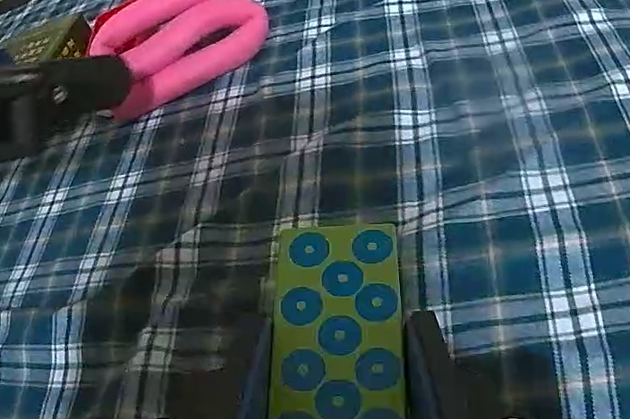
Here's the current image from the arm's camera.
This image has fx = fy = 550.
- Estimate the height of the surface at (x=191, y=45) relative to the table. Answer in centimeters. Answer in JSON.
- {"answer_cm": 1.8}
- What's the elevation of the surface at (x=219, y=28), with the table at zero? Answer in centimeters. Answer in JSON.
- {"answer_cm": 1.7}
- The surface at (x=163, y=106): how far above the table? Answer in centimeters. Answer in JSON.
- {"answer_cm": 0.0}
